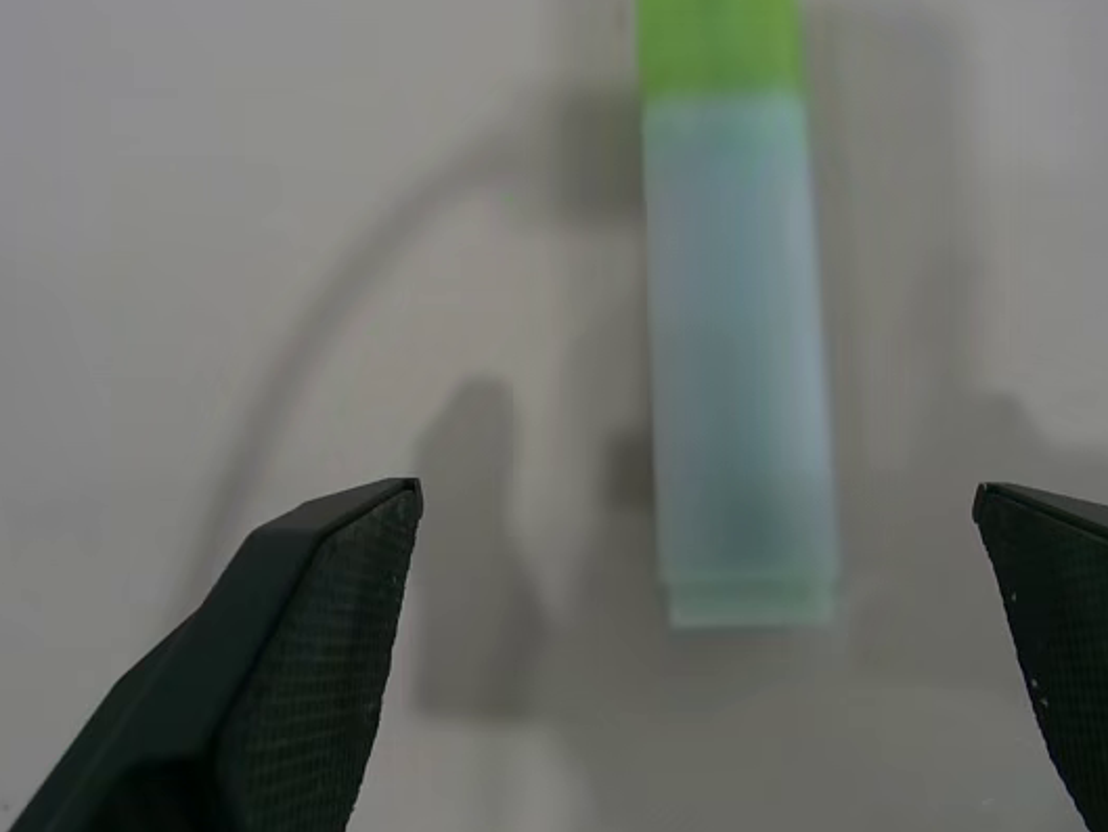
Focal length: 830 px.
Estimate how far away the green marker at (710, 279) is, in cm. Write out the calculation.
Real size: about 2.6 cm
Endpoints: (648, 282), (817, 275)
Size in the image = sqrt((817 - 648)^2 + (282 - 275)^2) = 169 px
Distance = focal length * real size / size in the image = 830 * 2.6 / 169 = 12.8 cm
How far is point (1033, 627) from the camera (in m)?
0.090
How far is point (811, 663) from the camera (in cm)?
12.0
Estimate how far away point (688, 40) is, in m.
0.125
